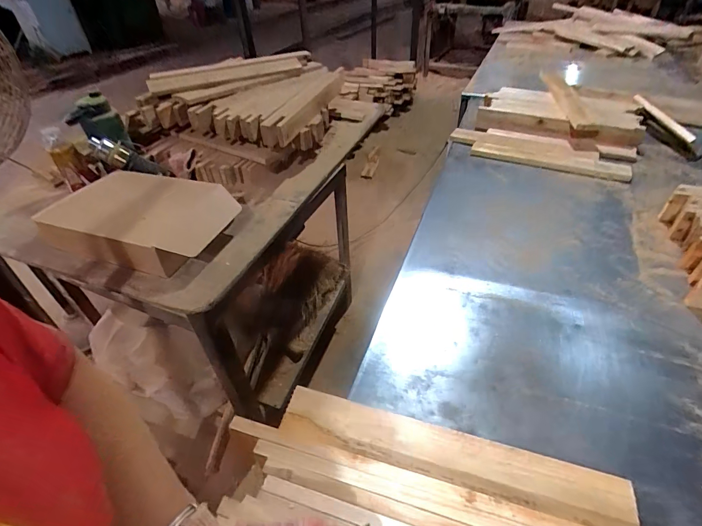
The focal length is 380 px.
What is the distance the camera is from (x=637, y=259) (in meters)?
0.885

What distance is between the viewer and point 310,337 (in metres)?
1.428

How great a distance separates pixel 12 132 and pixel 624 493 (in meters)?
1.854

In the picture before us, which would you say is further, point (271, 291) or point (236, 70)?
point (271, 291)

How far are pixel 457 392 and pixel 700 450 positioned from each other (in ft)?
1.171

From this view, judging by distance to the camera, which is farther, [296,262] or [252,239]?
[296,262]

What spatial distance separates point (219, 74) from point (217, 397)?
105.2 cm

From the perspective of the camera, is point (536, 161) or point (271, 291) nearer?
point (536, 161)

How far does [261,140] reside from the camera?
115.8 cm

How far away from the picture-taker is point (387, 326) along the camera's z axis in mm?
757

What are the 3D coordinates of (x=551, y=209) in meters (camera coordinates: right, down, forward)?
(0.553, -0.147, 1.040)

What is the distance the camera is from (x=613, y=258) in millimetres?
883

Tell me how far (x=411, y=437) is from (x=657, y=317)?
1.901 ft

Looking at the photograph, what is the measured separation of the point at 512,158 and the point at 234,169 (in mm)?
926

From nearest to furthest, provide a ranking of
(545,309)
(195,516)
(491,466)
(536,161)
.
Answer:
(195,516), (491,466), (545,309), (536,161)

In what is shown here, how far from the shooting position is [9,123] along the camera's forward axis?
4.099 ft

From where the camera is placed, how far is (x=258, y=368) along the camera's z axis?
4.476 ft

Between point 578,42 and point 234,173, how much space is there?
219.4cm

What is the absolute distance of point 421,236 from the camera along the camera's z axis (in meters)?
0.952

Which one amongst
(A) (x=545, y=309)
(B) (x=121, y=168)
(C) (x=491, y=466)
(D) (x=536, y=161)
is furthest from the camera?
(D) (x=536, y=161)

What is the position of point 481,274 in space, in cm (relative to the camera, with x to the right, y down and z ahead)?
(30.1, 2.7, 87.0)

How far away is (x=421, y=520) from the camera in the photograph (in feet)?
1.438

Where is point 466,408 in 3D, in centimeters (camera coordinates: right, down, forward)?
(19.0, 24.0, 62.1)
